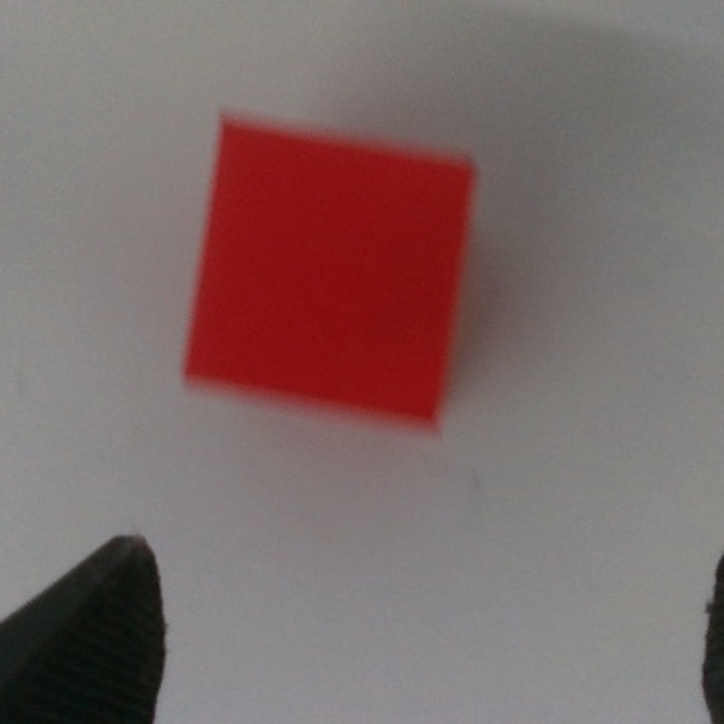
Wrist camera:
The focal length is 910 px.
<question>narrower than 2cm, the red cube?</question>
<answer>no</answer>
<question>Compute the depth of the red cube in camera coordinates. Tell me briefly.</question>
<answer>The depth is 17.3cm.</answer>
